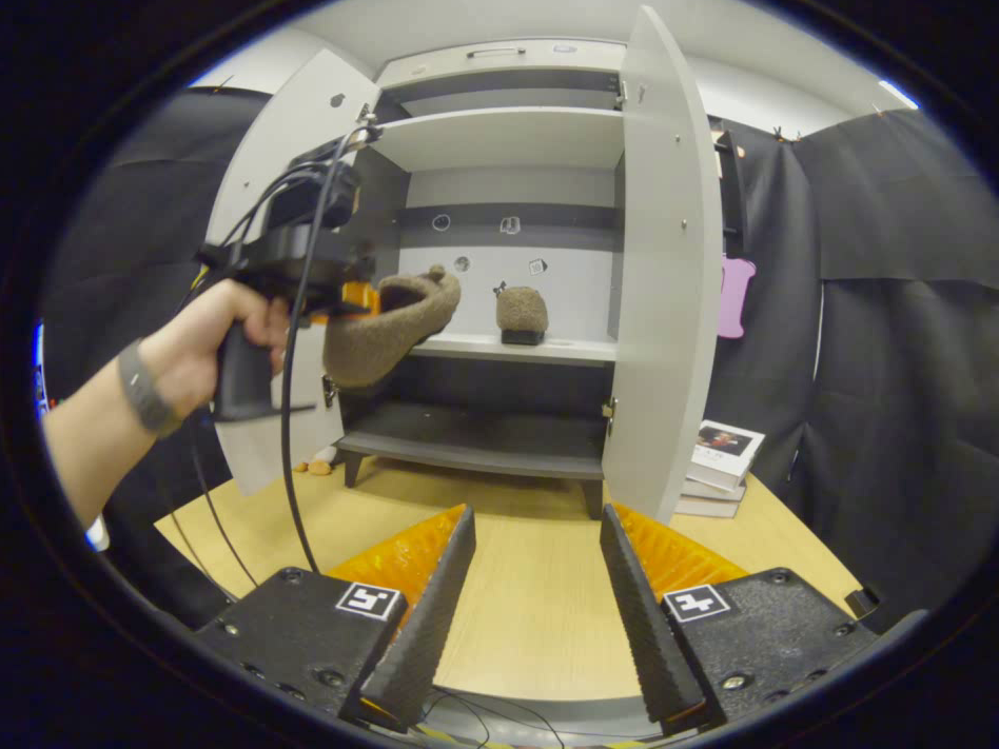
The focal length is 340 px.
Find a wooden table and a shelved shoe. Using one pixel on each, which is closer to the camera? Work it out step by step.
Wooden table: at (514, 607), depth ≈ 32.8 cm
Shelved shoe: at (522, 312), depth ≈ 44.8 cm
Depths: 32.8 < 44.8
Closer: wooden table
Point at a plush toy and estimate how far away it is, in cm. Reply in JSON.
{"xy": [316, 467], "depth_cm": 58.5}
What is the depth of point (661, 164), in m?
0.25
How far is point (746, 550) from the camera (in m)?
0.41
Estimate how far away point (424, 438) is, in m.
0.57
